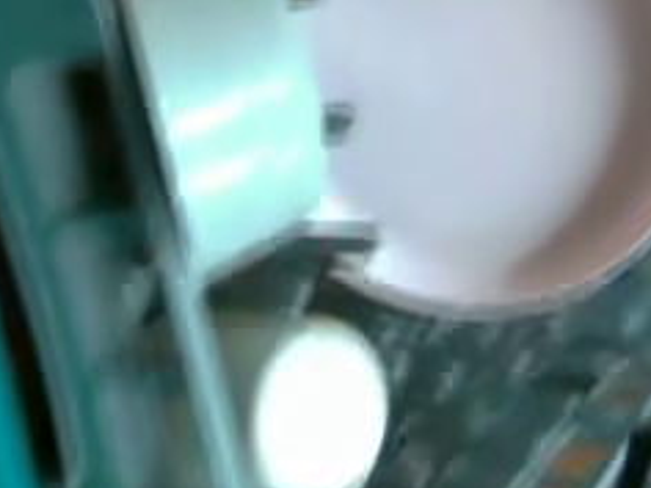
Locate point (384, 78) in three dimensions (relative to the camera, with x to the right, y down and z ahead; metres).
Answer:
(0.026, -0.073, 0.391)

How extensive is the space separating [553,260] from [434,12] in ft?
0.374

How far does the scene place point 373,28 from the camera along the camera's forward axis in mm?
381

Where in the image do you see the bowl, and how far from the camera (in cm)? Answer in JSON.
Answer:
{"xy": [208, 81], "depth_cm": 25.1}

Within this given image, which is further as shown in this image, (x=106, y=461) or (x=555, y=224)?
(x=555, y=224)

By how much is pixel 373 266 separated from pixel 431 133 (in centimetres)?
6.3

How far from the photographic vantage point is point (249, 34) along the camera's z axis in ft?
0.851

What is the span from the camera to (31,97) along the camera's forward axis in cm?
27.5

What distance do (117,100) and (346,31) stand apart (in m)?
0.156

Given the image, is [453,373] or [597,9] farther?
[453,373]

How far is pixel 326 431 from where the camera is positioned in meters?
0.305

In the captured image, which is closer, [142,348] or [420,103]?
[142,348]

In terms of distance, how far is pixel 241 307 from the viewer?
32.9cm

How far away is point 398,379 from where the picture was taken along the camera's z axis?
0.508 metres

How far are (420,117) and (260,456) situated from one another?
0.170m

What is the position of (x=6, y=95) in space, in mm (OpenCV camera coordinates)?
(-102, -48, 279)

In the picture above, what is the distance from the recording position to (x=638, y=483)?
1.243 feet

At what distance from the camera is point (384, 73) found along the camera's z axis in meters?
0.390
